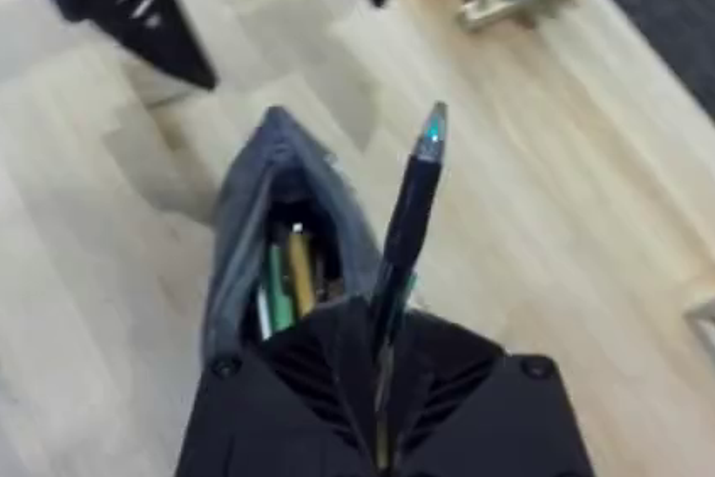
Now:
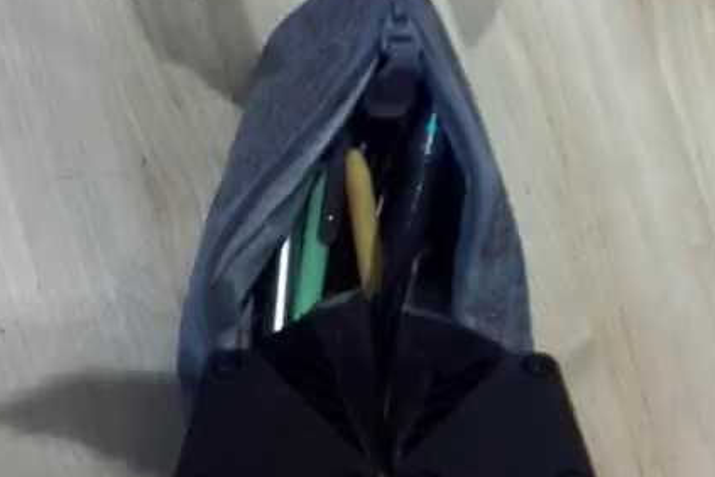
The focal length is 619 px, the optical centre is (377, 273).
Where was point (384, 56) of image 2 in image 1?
[288, 167]
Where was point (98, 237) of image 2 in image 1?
[140, 333]
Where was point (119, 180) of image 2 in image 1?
[146, 293]
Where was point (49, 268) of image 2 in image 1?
[112, 360]
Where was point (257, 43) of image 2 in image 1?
[215, 183]
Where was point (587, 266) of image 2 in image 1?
[489, 275]
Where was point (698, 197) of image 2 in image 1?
[561, 208]
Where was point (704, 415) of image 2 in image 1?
[613, 362]
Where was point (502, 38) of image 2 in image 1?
[386, 139]
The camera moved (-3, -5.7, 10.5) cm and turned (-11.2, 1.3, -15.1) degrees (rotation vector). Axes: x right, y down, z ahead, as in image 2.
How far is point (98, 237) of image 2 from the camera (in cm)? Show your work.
Same point in image 1: (140, 333)
Lens distortion: small
Without the rotation = (140, 333) rotated by (11.2, -1.3, 15.1) degrees = (130, 146)
Parallax in y = 146 - 237 = -91 px
Pixels from centre = 146 - 273 = -127 px
Depth = (focal length · move down - pixels from centre · move ahead) / parallax = (619 · (-5.7) - (-127) · 10.5) / (-91) = (-3528.3 - (-1333.5)) / (-91) = -2194.8 / (-91) = 24.1 cm
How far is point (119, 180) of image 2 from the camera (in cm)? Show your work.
Same point in image 1: (146, 293)
Lens distortion: small
Without the rotation = (146, 293) rotated by (11.2, -1.3, 15.1) degrees = (144, 107)
Parallax in y = 107 - 180 = -73 px
Pixels from centre = 107 - 273 = -166 px
Depth = (focal length · move down - pixels from centre · move ahead) / parallax = (619 · (-5.7) - (-166) · 10.5) / (-73) = (-3528.3 - (-1743)) / (-73) = -1785.3 / (-73) = 24.5 cm
